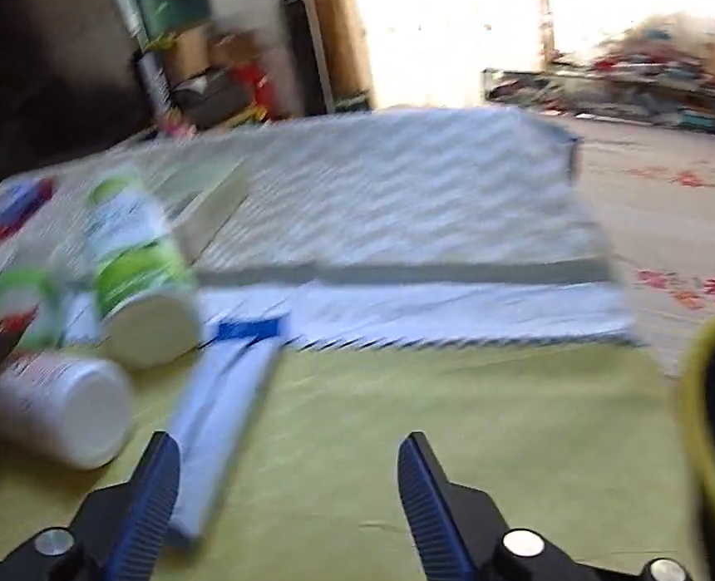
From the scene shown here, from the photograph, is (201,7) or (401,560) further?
(201,7)

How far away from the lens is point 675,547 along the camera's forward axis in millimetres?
141

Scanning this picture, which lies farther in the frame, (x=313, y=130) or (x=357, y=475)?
(x=313, y=130)

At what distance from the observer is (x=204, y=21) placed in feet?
6.661

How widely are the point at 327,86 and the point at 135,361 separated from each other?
8.132 ft

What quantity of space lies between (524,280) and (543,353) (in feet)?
0.199

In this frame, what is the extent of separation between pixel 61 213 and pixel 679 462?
557mm

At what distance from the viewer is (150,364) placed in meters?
0.247

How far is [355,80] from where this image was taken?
2.775 m

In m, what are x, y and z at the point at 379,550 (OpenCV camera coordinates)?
(0.010, 0.090, 0.162)

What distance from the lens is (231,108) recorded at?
83.68 inches

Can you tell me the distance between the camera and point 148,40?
81.94 inches

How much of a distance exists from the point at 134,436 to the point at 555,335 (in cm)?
20.9

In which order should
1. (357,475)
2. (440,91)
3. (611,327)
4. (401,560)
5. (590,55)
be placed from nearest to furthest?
(401,560) → (357,475) → (611,327) → (590,55) → (440,91)

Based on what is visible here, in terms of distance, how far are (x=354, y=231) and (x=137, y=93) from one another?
79.24 inches

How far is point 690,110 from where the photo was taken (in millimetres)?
1922

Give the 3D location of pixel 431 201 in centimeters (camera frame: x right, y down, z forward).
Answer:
(5.4, -6.5, 36.9)

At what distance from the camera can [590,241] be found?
0.303 meters

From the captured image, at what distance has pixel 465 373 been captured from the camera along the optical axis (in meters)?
0.227

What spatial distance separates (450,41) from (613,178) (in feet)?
4.670

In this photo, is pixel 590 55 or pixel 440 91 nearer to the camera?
pixel 590 55

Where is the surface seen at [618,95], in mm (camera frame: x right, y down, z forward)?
(1270, -932, 2097)

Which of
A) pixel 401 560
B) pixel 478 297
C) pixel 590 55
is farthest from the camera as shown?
pixel 590 55
